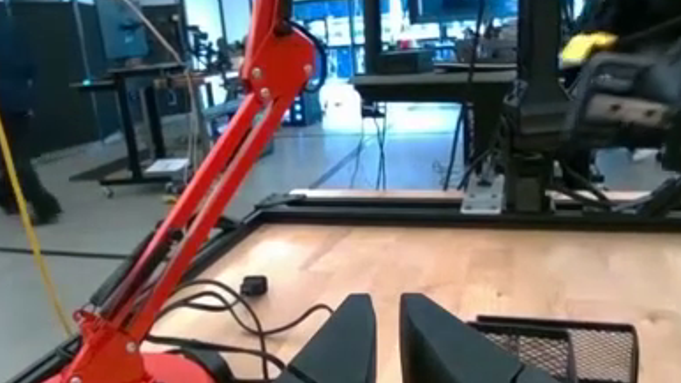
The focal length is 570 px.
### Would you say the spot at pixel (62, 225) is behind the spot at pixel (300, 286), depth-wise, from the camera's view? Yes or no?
Yes

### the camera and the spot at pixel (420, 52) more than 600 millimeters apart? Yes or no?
Yes

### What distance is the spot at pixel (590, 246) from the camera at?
648 millimeters

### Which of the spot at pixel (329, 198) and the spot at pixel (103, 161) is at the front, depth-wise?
The spot at pixel (329, 198)

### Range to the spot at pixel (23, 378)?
425 millimeters

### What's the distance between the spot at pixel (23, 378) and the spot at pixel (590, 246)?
576 millimeters

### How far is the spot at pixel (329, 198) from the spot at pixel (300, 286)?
284 millimeters

